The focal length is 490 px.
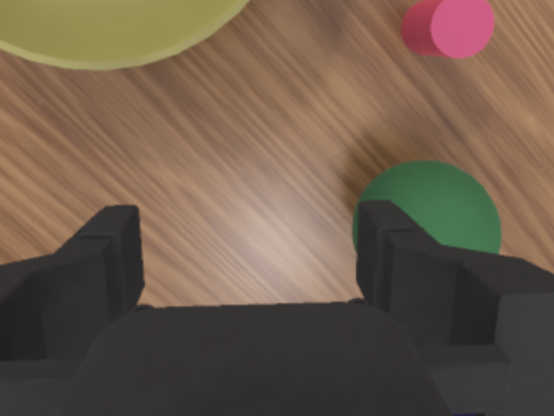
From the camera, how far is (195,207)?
0.26 metres

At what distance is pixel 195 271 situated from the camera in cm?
27.2

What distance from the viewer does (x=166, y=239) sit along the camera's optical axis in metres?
0.27

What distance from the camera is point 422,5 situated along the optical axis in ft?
0.70

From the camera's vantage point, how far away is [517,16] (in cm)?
23.4

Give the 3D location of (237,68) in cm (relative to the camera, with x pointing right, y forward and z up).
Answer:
(-2.0, 23.6, 6.9)

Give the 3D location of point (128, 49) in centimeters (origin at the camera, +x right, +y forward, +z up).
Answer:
(-6.1, 19.5, 6.5)

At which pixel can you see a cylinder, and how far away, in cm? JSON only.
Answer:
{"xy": [448, 24], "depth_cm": 19.3}

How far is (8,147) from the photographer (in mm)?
245

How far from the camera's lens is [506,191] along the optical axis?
0.26m

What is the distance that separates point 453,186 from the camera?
206mm

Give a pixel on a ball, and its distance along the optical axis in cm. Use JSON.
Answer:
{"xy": [438, 203], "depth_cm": 20.2}
